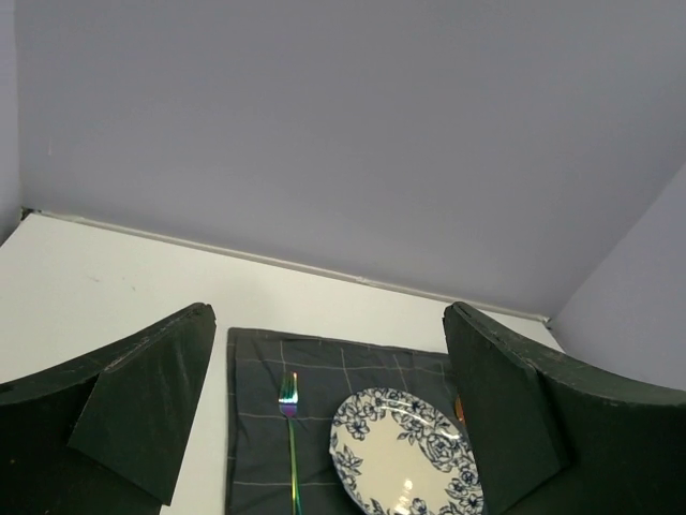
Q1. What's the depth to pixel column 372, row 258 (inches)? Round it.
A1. About 34 inches from the camera.

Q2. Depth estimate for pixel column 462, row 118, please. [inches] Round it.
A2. About 28 inches from the camera.

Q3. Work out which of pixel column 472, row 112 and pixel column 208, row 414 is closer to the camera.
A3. Pixel column 208, row 414 is nearer the lens.

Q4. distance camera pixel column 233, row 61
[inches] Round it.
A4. 24 inches.

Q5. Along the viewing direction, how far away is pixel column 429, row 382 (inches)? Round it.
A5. It's about 27 inches away.

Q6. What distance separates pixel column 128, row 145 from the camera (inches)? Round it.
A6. Roughly 26 inches.

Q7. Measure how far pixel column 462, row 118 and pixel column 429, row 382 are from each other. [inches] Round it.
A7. Best guess: 18 inches.

